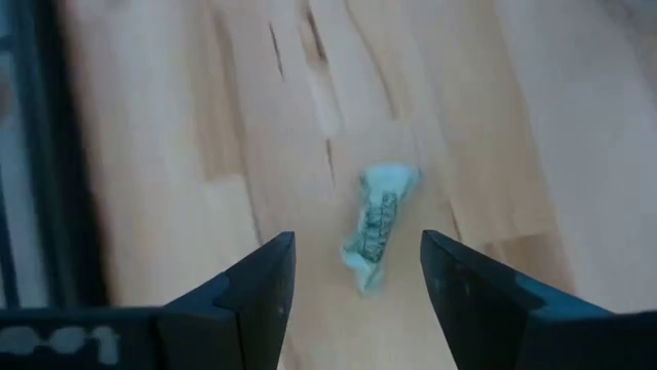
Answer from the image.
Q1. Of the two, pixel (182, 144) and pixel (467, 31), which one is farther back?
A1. pixel (182, 144)

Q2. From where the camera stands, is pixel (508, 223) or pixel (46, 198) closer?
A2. pixel (508, 223)

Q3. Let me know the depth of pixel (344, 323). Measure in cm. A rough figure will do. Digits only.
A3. 15

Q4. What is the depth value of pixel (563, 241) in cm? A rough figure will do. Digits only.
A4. 13

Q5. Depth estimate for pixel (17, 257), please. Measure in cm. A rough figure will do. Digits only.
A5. 17

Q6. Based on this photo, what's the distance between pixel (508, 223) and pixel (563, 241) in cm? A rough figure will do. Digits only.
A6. 2

